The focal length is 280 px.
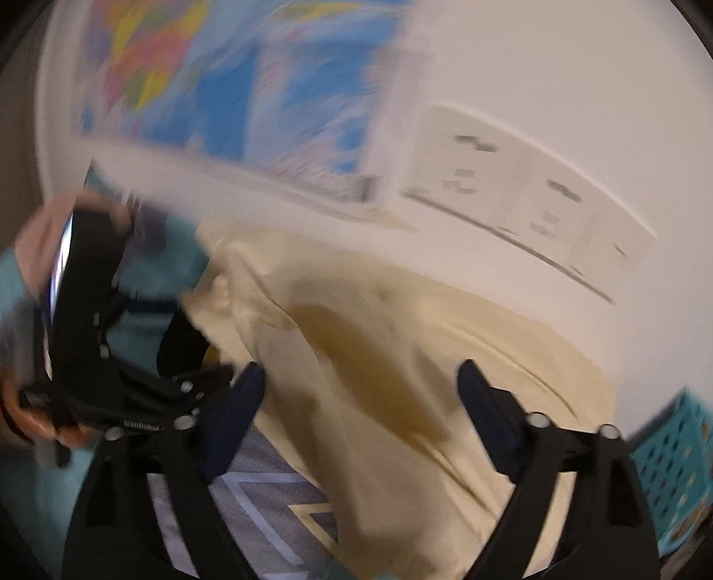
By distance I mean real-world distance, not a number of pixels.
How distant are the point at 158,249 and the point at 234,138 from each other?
8.75 inches

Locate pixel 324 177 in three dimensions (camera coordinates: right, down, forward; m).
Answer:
(-0.030, -0.103, 0.241)

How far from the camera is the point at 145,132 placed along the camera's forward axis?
28.4 cm

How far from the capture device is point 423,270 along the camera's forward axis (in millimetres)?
252

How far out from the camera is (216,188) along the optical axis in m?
0.293

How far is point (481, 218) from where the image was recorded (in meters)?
0.209

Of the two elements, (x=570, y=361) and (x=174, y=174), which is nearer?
(x=570, y=361)

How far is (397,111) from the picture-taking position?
7.34 inches

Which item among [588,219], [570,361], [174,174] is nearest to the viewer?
[588,219]

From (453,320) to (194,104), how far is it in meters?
0.371

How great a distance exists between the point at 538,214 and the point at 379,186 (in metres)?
0.138

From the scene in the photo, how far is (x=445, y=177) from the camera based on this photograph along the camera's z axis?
203 millimetres

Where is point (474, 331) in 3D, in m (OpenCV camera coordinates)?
(0.103, 0.036, 0.227)

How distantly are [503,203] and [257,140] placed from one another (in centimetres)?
23.8

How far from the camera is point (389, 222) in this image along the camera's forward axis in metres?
0.242

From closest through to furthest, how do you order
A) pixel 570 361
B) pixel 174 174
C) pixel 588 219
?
pixel 588 219, pixel 570 361, pixel 174 174

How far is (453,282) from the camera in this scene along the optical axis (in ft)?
0.811

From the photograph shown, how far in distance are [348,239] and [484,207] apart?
0.129 m

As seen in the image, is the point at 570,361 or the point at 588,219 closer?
the point at 588,219

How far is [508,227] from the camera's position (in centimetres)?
20.4

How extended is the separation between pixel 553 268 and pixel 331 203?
213 millimetres

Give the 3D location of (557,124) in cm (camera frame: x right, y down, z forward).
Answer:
(15.3, -12.8, 14.4)
